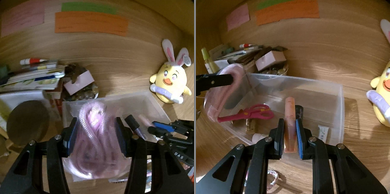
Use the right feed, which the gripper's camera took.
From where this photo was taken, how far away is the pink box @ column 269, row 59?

24 centimetres.

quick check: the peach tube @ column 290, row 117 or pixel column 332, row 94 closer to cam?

The peach tube @ column 290, row 117.

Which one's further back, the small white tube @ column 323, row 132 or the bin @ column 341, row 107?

The small white tube.

